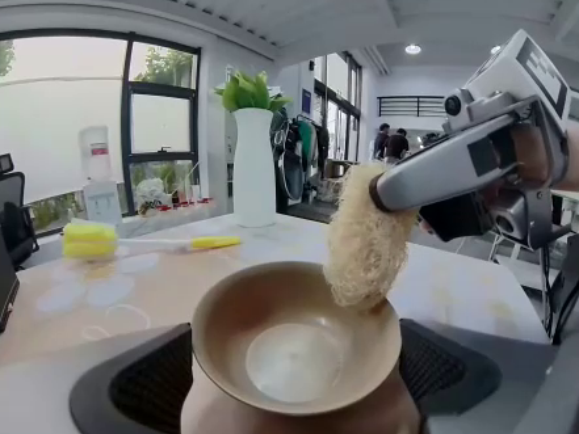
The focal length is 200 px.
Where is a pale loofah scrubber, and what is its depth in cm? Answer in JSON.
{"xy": [363, 241], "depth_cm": 11.5}
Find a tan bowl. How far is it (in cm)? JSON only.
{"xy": [294, 342], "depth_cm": 13.2}
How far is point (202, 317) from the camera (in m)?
0.106
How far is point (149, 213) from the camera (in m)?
1.972
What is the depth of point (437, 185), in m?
0.095
